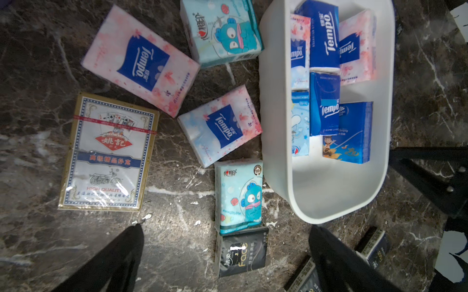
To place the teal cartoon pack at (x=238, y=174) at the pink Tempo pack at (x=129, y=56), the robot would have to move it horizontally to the left in the image.
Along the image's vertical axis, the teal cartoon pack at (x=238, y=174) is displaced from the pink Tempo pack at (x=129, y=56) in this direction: down.
